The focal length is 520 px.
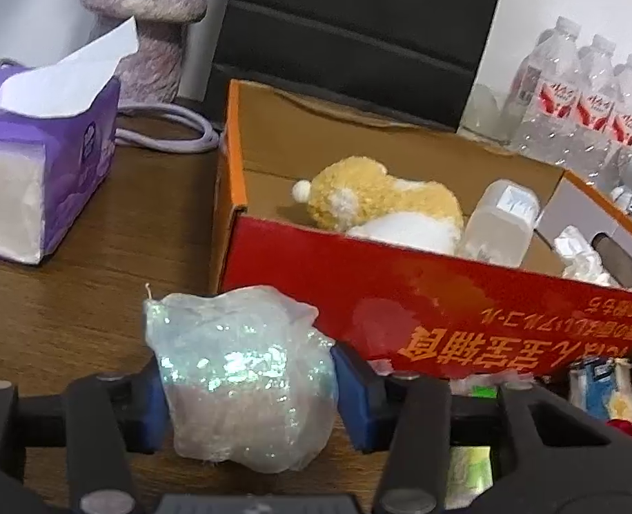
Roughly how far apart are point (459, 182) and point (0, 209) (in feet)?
1.19

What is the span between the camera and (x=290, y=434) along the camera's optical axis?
13.2 centimetres

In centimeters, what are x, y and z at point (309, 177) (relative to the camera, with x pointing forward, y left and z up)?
(41.6, 0.5, 6.4)

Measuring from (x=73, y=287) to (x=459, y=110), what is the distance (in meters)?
0.40

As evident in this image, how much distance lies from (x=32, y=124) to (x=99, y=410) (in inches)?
6.73

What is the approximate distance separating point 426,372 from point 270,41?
0.34 meters

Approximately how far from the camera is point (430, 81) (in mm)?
471

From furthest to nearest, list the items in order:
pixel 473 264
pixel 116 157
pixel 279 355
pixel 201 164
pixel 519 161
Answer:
1. pixel 519 161
2. pixel 201 164
3. pixel 116 157
4. pixel 473 264
5. pixel 279 355

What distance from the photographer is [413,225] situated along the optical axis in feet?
0.90

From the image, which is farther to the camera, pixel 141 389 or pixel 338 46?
pixel 338 46

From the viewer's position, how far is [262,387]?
13.0cm

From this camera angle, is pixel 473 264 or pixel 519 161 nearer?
pixel 473 264

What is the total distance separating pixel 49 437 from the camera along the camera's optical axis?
0.289 ft

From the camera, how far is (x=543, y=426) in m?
0.09

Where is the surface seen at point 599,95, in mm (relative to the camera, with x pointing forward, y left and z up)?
(548, -357, 191)

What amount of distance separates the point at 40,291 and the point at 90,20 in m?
0.44

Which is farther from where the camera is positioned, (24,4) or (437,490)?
(24,4)

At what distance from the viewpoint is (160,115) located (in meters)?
0.46

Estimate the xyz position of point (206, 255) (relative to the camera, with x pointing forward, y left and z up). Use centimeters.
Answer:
(28.6, 6.1, 0.1)

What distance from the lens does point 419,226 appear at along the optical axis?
27.6 centimetres

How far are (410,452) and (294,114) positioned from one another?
0.34 m

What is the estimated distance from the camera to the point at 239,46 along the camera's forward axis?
0.44 meters

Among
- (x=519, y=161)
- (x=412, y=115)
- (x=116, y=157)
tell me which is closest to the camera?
(x=116, y=157)
